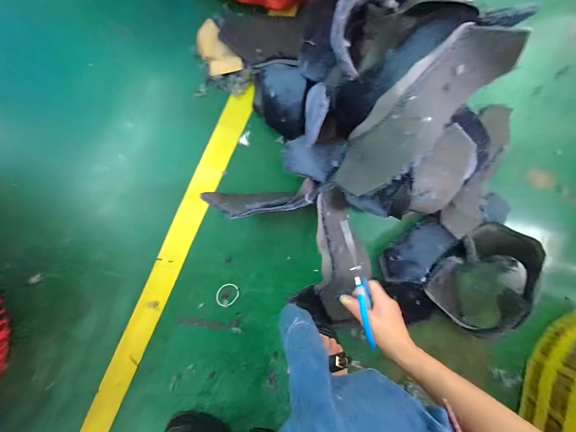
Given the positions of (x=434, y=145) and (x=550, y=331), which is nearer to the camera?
(x=434, y=145)

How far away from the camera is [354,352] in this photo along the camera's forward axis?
55.8 centimetres

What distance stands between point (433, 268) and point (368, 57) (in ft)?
1.38

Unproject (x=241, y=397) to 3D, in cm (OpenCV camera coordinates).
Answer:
(-9.7, 37.5, 49.8)

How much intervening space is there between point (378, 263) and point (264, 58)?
470mm

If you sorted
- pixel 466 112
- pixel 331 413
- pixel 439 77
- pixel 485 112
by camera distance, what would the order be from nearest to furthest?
1. pixel 331 413
2. pixel 439 77
3. pixel 466 112
4. pixel 485 112

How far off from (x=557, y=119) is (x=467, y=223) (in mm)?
357

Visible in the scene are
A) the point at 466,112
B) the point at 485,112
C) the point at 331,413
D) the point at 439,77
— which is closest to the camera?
the point at 331,413

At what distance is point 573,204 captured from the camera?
1.892ft

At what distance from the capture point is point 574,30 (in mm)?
555

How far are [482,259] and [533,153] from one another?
0.982ft

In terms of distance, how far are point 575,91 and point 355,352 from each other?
80.8 centimetres

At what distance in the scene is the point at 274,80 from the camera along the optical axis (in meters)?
0.45

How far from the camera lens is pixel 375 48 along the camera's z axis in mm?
377

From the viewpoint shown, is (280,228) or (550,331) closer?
(280,228)

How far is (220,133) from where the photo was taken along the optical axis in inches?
18.65

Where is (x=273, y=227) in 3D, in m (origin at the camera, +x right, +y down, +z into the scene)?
(-0.031, 0.025, 0.507)

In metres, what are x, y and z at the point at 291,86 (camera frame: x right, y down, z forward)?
(0.007, -0.234, 0.438)

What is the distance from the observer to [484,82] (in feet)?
1.19

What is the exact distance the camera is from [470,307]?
54.9 cm

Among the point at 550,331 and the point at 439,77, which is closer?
the point at 439,77

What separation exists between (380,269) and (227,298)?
0.32 meters

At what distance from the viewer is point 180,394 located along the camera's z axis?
485mm
